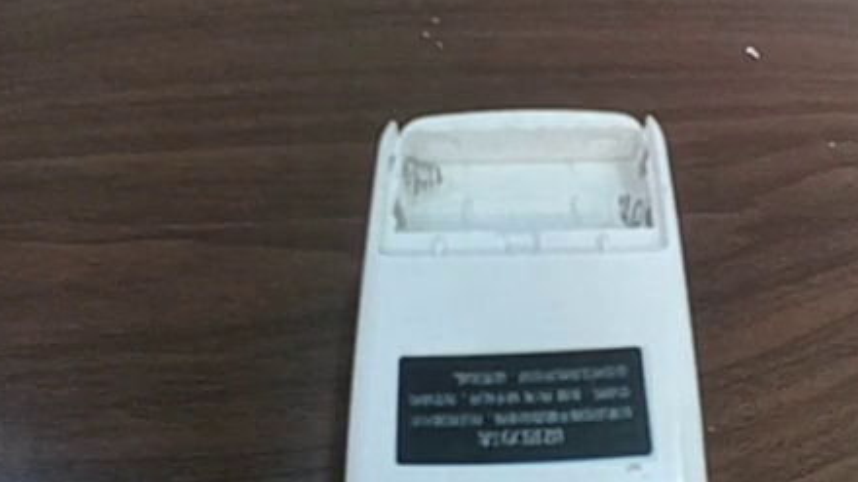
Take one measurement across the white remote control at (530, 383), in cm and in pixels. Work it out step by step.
True span ≈ 5.2 cm
Opposite edges: (353, 383), (697, 383)
Apparent span = 697 − 353 = 344 px
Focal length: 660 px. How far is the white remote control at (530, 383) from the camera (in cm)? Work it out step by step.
Depth = focal length × true span / apparent span = 660 × 5.2 / 344 = 10.0 cm
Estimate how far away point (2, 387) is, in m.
0.14
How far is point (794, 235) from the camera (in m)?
0.22
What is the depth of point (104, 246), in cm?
16.4
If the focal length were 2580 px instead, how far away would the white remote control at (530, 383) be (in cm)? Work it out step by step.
Depth = focal length × true span / apparent span = 2580 × 5.2 / 344 = 39.0 cm
